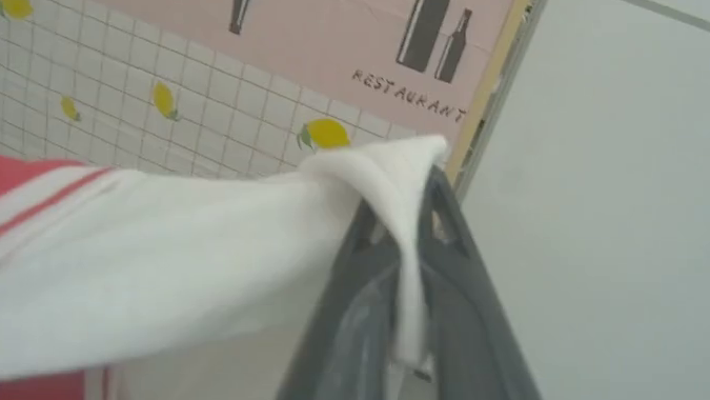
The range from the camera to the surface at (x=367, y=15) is 70.6 centimeters.
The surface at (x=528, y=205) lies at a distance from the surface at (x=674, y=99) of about 30.1 centimeters.
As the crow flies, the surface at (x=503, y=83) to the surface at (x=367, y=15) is 28.9 centimeters.
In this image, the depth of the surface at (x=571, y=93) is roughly 83.6 centimeters.
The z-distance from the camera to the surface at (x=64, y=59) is 88.5 centimeters.
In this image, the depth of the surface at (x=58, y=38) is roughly 87.5 centimeters.
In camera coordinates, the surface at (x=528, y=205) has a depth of 93.3 centimeters.
